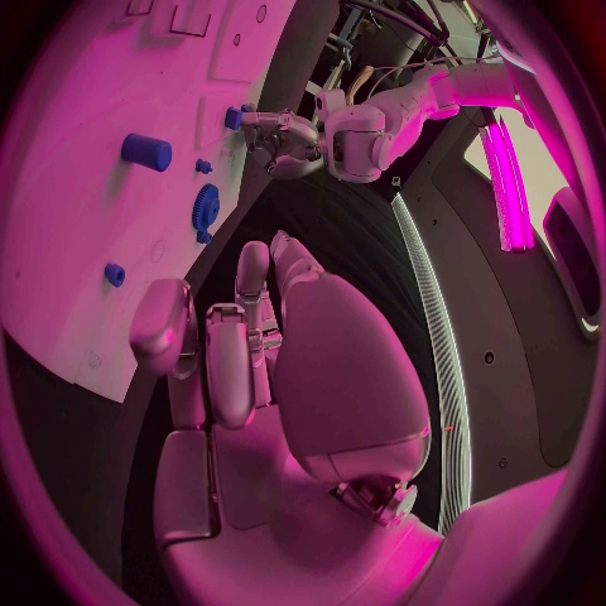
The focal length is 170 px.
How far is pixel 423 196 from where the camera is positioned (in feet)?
5.505

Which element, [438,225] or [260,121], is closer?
[260,121]

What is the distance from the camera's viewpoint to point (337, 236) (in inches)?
43.97

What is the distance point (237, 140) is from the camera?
234mm

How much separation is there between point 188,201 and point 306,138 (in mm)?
184

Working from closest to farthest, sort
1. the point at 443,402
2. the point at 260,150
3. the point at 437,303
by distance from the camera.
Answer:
1. the point at 260,150
2. the point at 443,402
3. the point at 437,303

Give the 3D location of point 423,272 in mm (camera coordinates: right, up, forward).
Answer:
(1309, 255, 1520)

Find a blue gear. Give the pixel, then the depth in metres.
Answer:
(205, 212), 0.220 metres

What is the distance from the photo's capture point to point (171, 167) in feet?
0.410

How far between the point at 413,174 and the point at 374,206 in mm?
987

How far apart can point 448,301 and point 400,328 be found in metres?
0.681

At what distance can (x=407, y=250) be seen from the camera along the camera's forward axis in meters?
1.742

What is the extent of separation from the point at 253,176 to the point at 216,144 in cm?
26.9

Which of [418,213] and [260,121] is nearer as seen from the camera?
[260,121]

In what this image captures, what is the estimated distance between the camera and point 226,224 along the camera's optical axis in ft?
1.287

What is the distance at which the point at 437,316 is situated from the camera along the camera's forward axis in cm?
126.1

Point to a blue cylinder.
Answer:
(147, 152)

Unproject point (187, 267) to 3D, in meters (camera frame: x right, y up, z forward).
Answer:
(-0.189, 0.048, 0.253)

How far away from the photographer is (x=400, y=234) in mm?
1858
